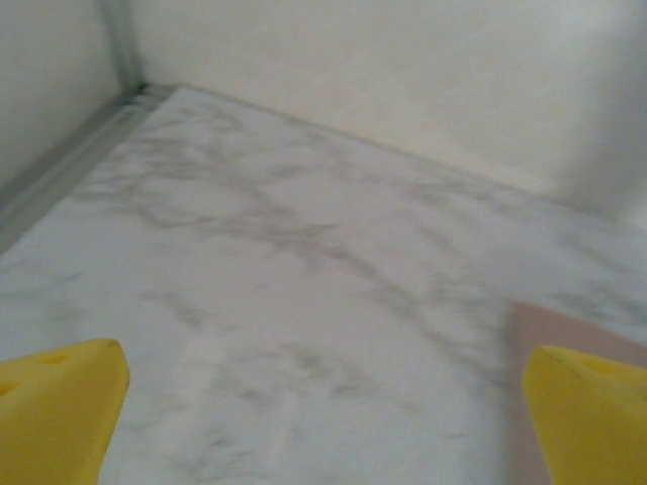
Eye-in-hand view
What advance is still needed to bring the fingertips level with the folder seen at [565, 328]? Roughly is fine. 25 cm
Relative to the TCP, is the folder seen at [565, 328] off to the right? Reply YES or NO. YES
